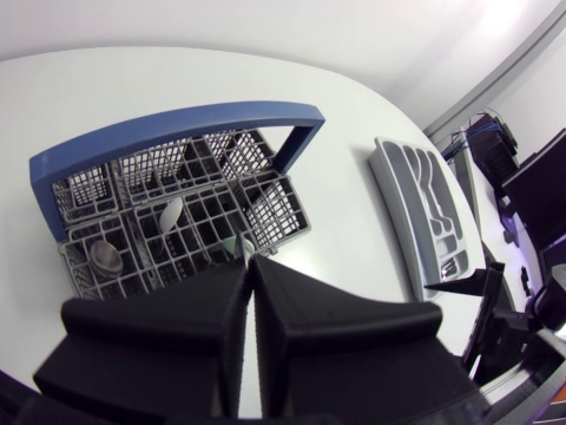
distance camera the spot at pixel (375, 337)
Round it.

~4 centimetres

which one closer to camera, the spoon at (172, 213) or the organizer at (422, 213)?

The spoon

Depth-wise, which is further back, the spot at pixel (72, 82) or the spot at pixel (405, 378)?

The spot at pixel (72, 82)

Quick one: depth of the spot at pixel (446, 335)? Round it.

~49 centimetres

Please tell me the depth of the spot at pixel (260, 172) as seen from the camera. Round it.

~26 centimetres

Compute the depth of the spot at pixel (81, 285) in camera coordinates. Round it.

~15 centimetres

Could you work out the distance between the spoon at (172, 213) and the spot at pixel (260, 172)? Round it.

~11 centimetres

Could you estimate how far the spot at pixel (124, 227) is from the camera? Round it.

~18 centimetres

